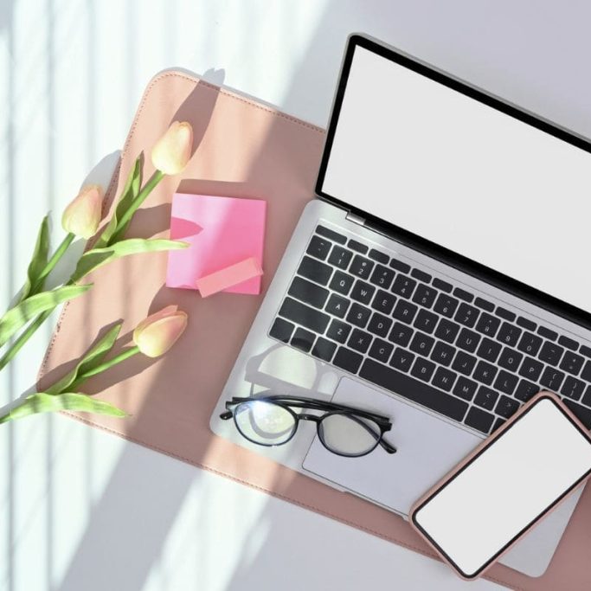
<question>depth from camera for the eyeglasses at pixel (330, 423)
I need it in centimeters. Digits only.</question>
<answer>100.3</answer>
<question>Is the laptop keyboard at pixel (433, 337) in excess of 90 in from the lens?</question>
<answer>Nope.</answer>
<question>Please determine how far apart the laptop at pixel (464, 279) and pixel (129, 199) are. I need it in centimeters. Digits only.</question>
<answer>27.9</answer>
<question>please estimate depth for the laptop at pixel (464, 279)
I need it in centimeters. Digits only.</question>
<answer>100.5</answer>
